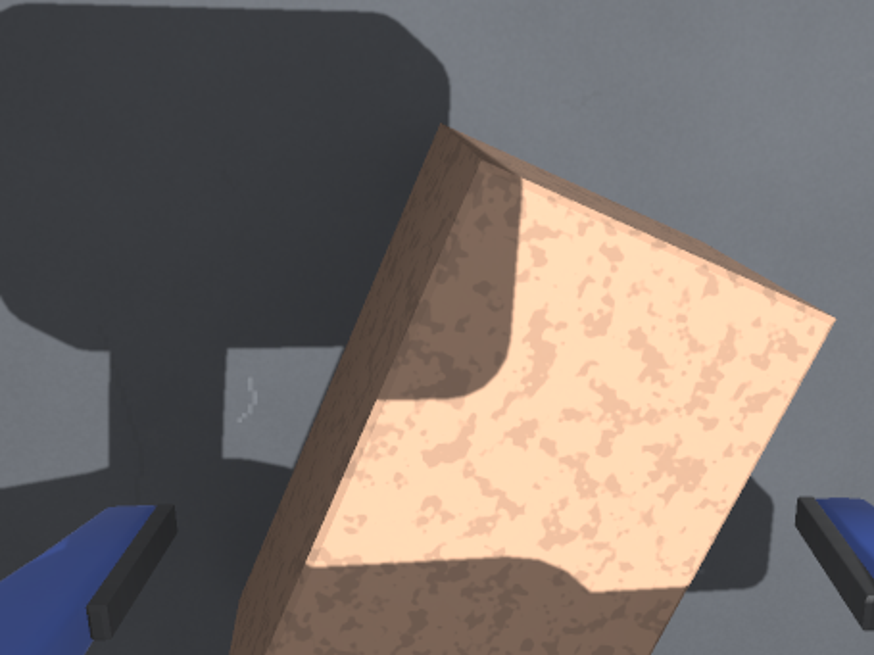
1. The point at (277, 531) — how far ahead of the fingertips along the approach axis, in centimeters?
1.6 cm from the fingertips.
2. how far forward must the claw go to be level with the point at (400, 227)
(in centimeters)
About 2.4 cm along the axis.
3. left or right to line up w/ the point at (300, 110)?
Pretty sure it's left.
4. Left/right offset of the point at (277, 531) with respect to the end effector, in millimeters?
Maybe 30 mm left.
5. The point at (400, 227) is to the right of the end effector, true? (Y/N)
N
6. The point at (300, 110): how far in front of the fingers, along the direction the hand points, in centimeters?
Estimated 2.8 cm.
